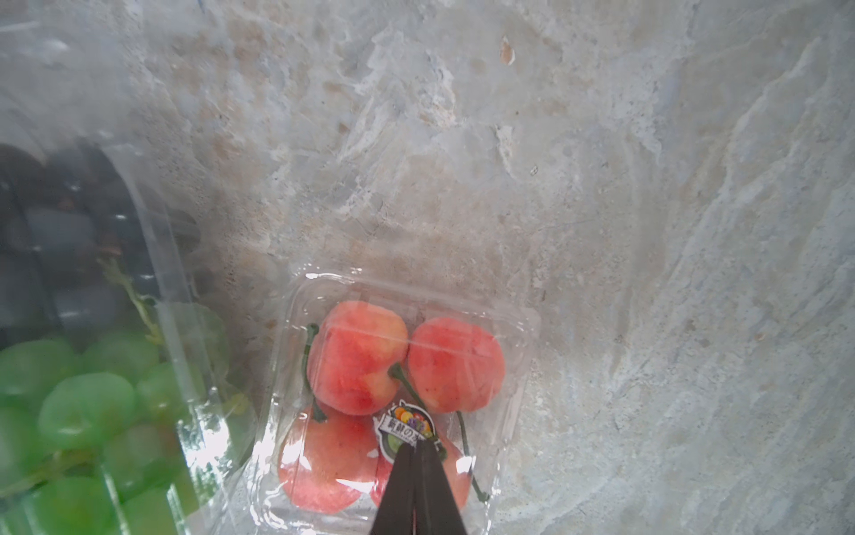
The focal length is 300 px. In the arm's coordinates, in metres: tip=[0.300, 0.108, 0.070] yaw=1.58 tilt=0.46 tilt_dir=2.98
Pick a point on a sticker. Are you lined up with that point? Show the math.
Sticker: pixel (406, 424)
Where the gripper would land: (411, 423)
Gap right in the picture ≈ -0.002 m
Gap up in the picture ≈ 0.000 m
Picture right, in the arm's axes = (cos(yaw), sin(yaw)) = (cos(1.58), sin(1.58)) = (-0.009, 1.000)
Picture up, in the arm's axes = (-sin(yaw), cos(yaw)) = (-1.000, -0.009)
Move = gap right × picture right + gap up × picture up = -0.002 × (-0.009, 1.000) + 0.000 × (-1.000, -0.009) = (0.000, -0.002) m
Goal = tip + move = (0.300, 0.108) + (0.000, -0.002) = (0.300, 0.106) m
Length of the move = √(0.000² + (-0.002)²) = 0.002 m
Lined up (within 0.02 m)? 0.002 < 0.02, so yes
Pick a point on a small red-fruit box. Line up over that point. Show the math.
Small red-fruit box: pixel (361, 357)
Where the gripper would land: (411, 423)
Gap right in the picture ≈ -0.020 m
Gap up in the picture ≈ 0.023 m
Picture right, in the arm's axes = (cos(yaw), sin(yaw)) = (cos(1.58), sin(1.58)) = (-0.009, 1.000)
Picture up, in the arm's axes = (-sin(yaw), cos(yaw)) = (-1.000, -0.009)
Move = gap right × picture right + gap up × picture up = -0.020 × (-0.009, 1.000) + 0.023 × (-1.000, -0.009) = (-0.023, -0.020) m
Goal = tip + move = (0.300, 0.108) + (-0.023, -0.020) = (0.277, 0.088) m
Length of the move = √((-0.023)² + (-0.020)²) = 0.030 m
Lined up before moving (within 0.02 m)? 0.030 ≥ 0.02, so no
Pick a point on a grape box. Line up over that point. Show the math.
Grape box: pixel (83, 407)
Where the gripper would land: (411, 423)
Gap right in the picture ≈ -0.093 m
Gap up in the picture ≈ 0.018 m
Picture right, in the arm's axes = (cos(yaw), sin(yaw)) = (cos(1.58), sin(1.58)) = (-0.009, 1.000)
Picture up, in the arm's axes = (-sin(yaw), cos(yaw)) = (-1.000, -0.009)
Move = gap right × picture right + gap up × picture up = -0.093 × (-0.009, 1.000) + 0.018 × (-1.000, -0.009) = (-0.017, -0.093) m
Goal = tip + move = (0.300, 0.108) + (-0.017, -0.093) = (0.283, 0.015) m
Length of the move = √((-0.017)² + (-0.093)²) = 0.095 m
Lined up before moving (within 0.02 m)? 0.095 ≥ 0.02, so no
